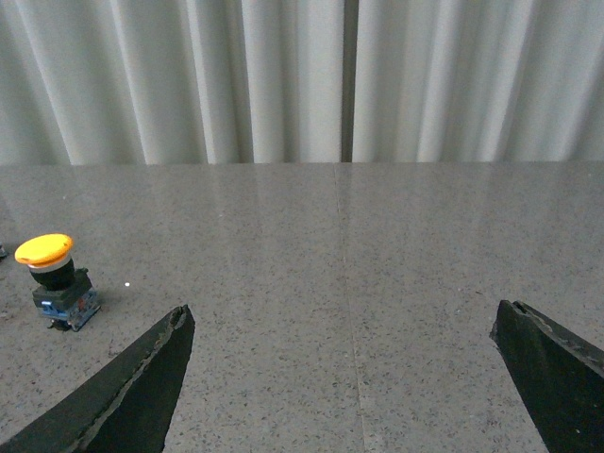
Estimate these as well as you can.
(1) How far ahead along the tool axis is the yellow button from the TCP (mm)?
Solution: 160 millimeters
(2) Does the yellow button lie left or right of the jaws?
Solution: Left
